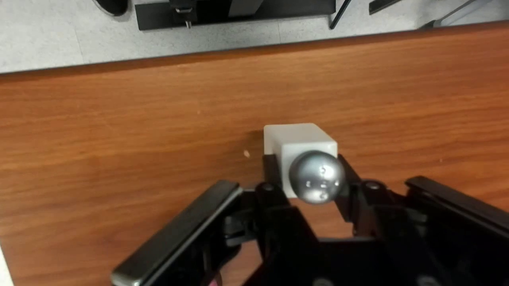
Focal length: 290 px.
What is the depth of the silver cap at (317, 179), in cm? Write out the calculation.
Actual span ≈ 2.6 cm
Edge pixels: (311, 151), (323, 202)
Span in pixels = √((323 − 311)² + (202 − 151)²) = 52 px
Depth = focal length × actual span ÷ span in pixels = 290 × 2.6 ÷ 52 = 14.5 cm
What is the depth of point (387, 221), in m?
0.098
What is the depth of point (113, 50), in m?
0.935
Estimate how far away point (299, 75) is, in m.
0.220
